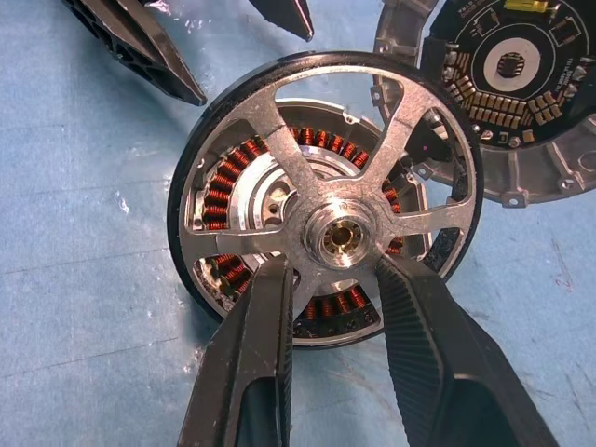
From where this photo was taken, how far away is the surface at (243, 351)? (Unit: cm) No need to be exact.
Approx. 6 centimeters.
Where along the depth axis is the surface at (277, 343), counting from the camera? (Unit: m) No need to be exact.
Approx. 0.07 meters.
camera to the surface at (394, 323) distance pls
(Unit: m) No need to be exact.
Approx. 0.08 meters.
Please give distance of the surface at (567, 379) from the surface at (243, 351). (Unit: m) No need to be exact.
Approx. 0.17 meters.
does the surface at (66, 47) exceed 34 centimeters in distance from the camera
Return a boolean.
False
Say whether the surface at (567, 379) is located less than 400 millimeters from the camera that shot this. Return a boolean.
True
